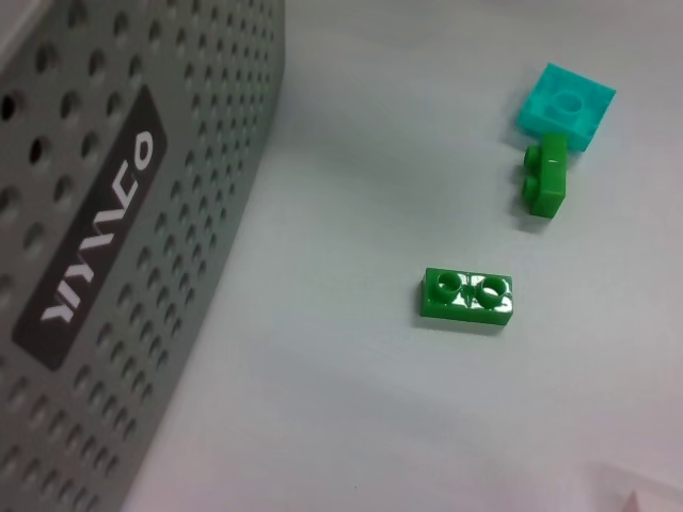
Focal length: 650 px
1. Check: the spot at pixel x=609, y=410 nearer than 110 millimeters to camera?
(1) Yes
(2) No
(2) No
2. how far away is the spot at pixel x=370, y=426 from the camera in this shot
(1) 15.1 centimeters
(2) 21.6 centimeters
(2) 21.6 centimeters
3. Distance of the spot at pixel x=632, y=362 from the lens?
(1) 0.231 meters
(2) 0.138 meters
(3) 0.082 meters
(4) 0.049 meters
(1) 0.231 meters
